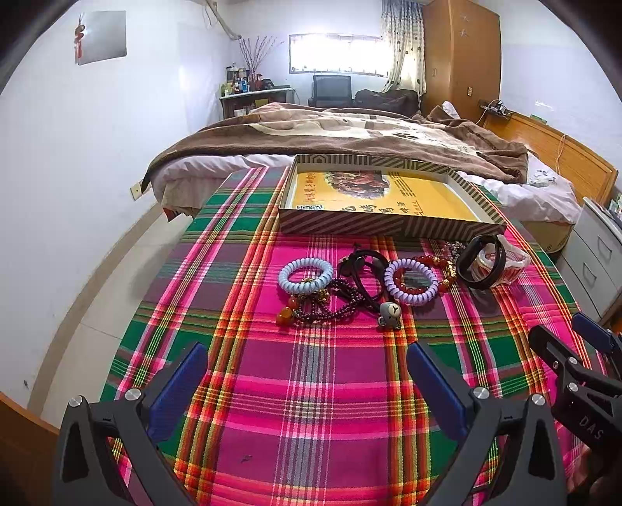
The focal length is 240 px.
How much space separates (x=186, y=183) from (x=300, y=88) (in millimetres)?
2355

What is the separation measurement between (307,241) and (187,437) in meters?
0.234

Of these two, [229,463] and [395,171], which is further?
[395,171]

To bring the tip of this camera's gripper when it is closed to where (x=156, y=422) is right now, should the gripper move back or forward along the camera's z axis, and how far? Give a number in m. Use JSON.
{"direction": "back", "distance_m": 0.075}

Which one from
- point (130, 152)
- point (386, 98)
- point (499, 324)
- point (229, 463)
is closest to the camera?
point (229, 463)

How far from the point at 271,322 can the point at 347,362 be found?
2.79 inches

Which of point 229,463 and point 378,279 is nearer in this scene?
point 229,463

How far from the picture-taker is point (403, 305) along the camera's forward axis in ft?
0.680

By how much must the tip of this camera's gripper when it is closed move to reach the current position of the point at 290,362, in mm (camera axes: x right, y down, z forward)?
(-13, 33, 41)

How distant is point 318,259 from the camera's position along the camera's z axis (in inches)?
9.44

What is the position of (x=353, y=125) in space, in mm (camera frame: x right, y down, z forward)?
(225, -741, 1026)

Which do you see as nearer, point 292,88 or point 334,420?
point 334,420

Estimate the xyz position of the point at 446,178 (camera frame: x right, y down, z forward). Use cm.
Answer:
(29.4, -20.0, 41.9)

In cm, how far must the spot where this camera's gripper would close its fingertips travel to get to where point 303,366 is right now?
5.3

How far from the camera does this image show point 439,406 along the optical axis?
7.2cm

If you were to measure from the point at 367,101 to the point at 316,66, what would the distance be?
0.794m

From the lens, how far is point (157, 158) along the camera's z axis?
2.165 ft

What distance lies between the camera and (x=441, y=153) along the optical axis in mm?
814

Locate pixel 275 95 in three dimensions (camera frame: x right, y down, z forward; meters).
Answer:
(-0.354, -1.875, 2.013)

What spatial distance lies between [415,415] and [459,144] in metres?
1.515

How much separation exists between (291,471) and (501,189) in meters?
0.943

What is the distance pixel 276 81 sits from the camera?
2075 millimetres

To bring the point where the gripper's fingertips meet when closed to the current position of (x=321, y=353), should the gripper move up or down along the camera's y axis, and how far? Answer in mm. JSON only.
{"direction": "down", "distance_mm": 28}

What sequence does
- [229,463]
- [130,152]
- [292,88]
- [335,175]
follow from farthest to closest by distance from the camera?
[292,88] → [130,152] → [335,175] → [229,463]

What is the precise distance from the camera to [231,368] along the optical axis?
166mm

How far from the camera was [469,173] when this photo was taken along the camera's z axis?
673mm

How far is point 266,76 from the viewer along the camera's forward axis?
202.7 cm
